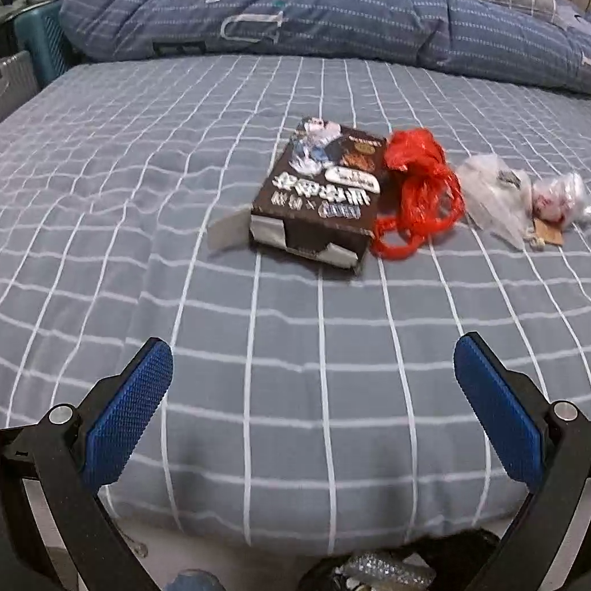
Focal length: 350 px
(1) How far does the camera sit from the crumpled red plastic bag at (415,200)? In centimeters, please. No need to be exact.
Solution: 30
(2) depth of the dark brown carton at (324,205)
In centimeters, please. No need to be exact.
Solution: 26
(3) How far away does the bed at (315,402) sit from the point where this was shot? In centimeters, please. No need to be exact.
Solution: 19
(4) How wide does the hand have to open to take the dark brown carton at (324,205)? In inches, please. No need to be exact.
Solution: 4
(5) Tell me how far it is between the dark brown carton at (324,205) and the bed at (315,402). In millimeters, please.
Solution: 137
